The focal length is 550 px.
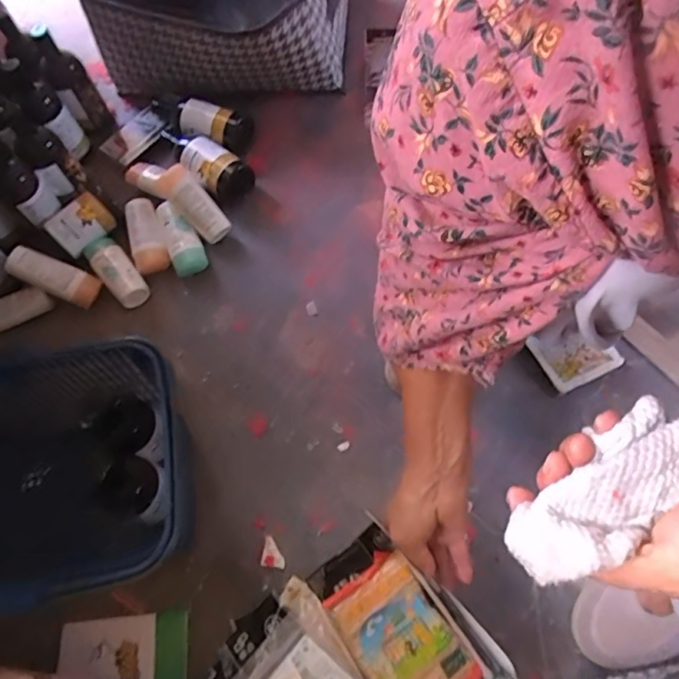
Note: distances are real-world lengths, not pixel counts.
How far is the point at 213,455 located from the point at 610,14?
0.626 m

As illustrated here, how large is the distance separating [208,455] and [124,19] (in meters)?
0.715

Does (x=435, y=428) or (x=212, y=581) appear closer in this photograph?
(x=435, y=428)

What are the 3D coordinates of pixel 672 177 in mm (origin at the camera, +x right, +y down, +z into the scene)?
(137, -67, 226)

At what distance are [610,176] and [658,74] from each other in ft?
0.153

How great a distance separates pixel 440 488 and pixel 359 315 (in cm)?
35.1

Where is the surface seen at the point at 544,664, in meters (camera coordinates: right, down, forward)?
(0.215, 0.341, 0.577)

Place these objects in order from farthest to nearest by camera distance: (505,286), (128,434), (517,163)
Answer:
(128,434) > (505,286) > (517,163)

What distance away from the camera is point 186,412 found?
0.714 meters

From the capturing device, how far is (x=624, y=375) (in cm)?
70.0

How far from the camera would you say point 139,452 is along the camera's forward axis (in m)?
0.600

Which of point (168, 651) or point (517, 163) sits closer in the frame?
point (517, 163)

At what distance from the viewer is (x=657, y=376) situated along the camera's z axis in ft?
2.275

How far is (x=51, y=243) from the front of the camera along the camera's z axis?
886 millimetres

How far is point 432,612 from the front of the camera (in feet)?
1.608

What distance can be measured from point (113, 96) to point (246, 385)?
71.2 centimetres

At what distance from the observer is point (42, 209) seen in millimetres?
807

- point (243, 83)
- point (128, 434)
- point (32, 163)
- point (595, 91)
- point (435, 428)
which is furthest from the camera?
point (243, 83)

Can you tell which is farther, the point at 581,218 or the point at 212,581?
the point at 212,581

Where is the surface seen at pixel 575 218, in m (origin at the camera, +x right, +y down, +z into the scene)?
(0.105, -0.054, 0.243)

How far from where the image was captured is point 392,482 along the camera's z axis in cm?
66.4

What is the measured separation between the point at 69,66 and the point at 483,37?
926 mm

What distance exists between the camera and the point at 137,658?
23.67 inches
